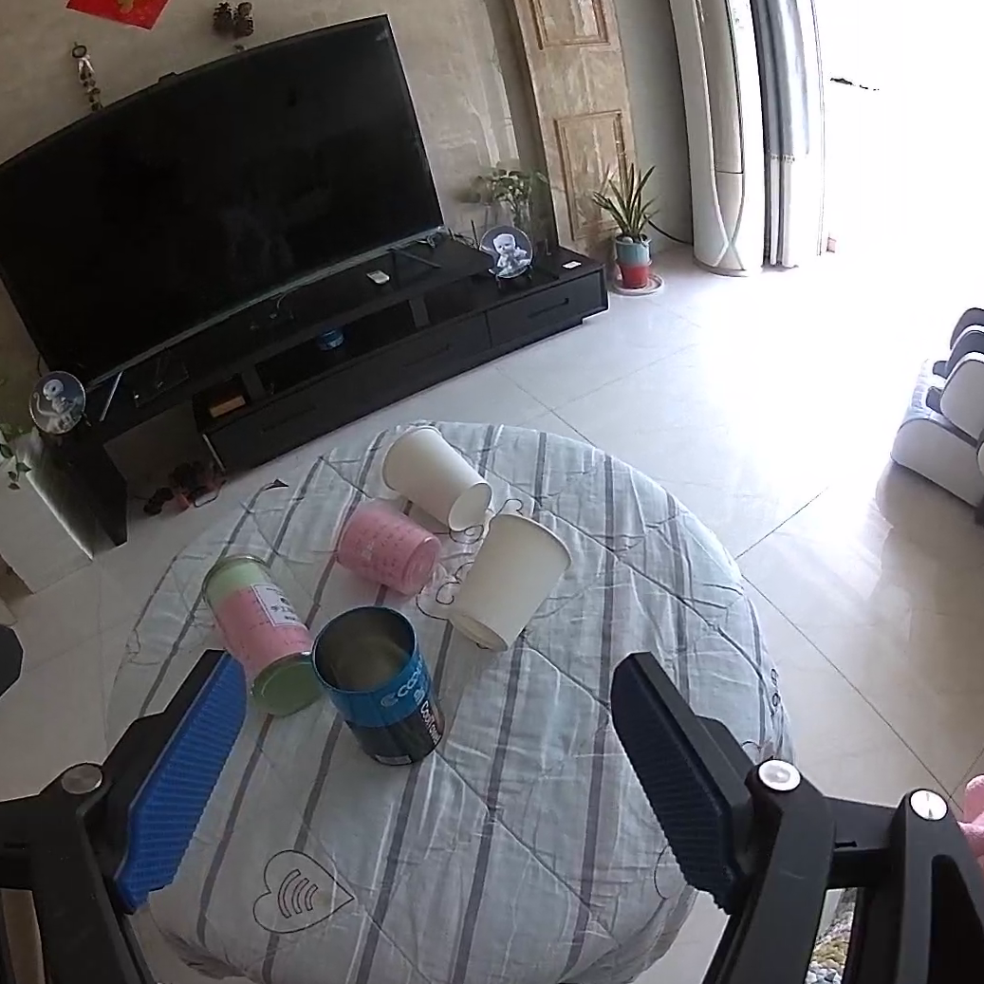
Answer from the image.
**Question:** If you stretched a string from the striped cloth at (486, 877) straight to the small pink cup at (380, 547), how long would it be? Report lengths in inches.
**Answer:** 10.8

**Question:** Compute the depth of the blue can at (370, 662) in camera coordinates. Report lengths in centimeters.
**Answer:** 36.0

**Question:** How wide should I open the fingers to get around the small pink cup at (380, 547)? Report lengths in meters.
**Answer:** 0.083

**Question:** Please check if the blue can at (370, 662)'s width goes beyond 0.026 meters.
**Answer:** yes

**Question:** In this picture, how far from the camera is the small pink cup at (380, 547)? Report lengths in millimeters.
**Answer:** 487

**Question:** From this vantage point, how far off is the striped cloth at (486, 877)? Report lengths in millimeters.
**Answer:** 324

